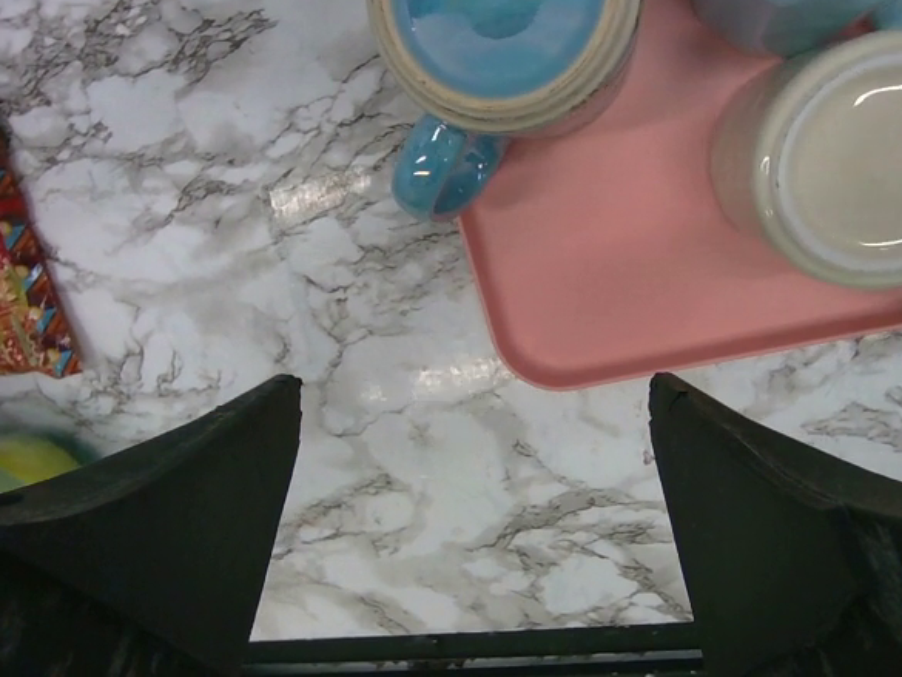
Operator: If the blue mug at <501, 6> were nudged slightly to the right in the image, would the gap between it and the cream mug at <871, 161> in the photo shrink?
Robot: yes
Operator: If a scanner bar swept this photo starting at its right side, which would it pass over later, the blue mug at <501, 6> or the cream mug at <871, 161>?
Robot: the blue mug
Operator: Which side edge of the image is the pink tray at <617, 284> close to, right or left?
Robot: right
